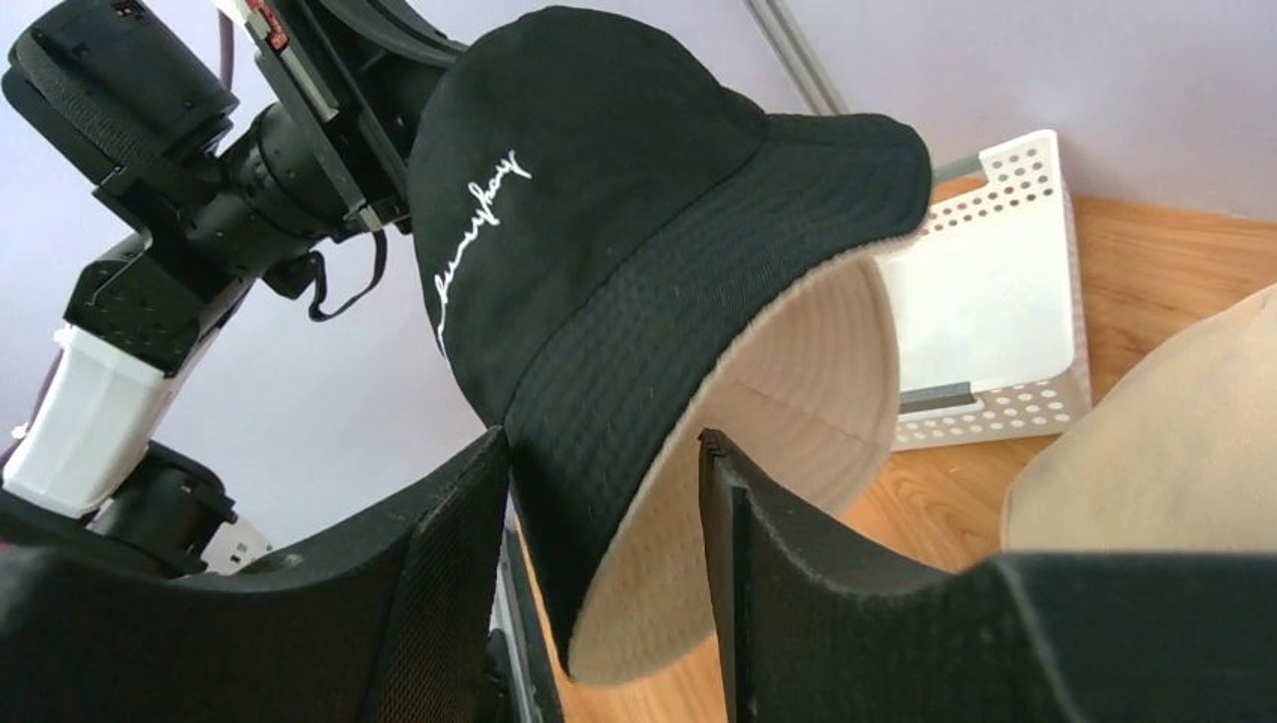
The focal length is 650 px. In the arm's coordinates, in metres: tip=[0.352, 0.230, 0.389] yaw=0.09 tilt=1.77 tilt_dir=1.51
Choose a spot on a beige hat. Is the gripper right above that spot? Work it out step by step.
Beige hat: pixel (1155, 481)
Going straight down, the gripper lands at: (606, 442)
Error right in the image ≈ 0.102 m
Error up in the image ≈ 0.011 m, after correcting for the viewing angle (in raw pixels, the point is below the landing spot)
Image right, in the arm's axes = (cos(yaw), sin(yaw)) = (cos(0.09), sin(0.09)) = (0.996, 0.090)
Image up, in the arm's axes = (-sin(yaw), cos(yaw)) = (-0.090, 0.996)
Move = error right · image right + error up · image up = 0.102 · (0.996, 0.090) + 0.011 · (-0.090, 0.996) = (0.101, 0.020) m
New position = tip + move = (0.352, 0.230) + (0.101, 0.020) = (0.453, 0.250) m
Distance to move = √(0.101² + 0.020²) = 0.103 m
Lined up (within 0.02 m)? 0.103 ≥ 0.02, so no
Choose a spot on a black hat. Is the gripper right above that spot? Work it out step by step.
Black hat: pixel (649, 222)
Going straight down, the gripper lands at: (606, 442)
Error right in the image ≈ 0.035 m
Error up in the image ≈ 0.019 m
Image right, in the arm's axes = (cos(yaw), sin(yaw)) = (cos(0.09), sin(0.09)) = (0.996, 0.090)
Image up, in the arm's axes = (-sin(yaw), cos(yaw)) = (-0.090, 0.996)
Move = error right · image right + error up · image up = 0.035 · (0.996, 0.090) + 0.019 · (-0.090, 0.996) = (0.033, 0.022) m
New position = tip + move = (0.352, 0.230) + (0.033, 0.022) = (0.385, 0.252) m
Distance to move = √(0.033² + 0.022²) = 0.040 m
Lined up (within 0.02 m)? 0.040 ≥ 0.02, so no
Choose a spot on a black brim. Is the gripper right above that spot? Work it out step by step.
Black brim: pixel (827, 196)
Going straight down, the gripper lands at: (606, 442)
Error right in the image ≈ 0.068 m
Error up in the image ≈ 0.017 m
Image right, in the arm's axes = (cos(yaw), sin(yaw)) = (cos(0.09), sin(0.09)) = (0.996, 0.090)
Image up, in the arm's axes = (-sin(yaw), cos(yaw)) = (-0.090, 0.996)
Move = error right · image right + error up · image up = 0.068 · (0.996, 0.090) + 0.017 · (-0.090, 0.996) = (0.066, 0.023) m
New position = tip + move = (0.352, 0.230) + (0.066, 0.023) = (0.418, 0.253) m
Distance to move = √(0.066² + 0.023²) = 0.070 m
Lined up (within 0.02 m)? 0.070 ≥ 0.02, so no
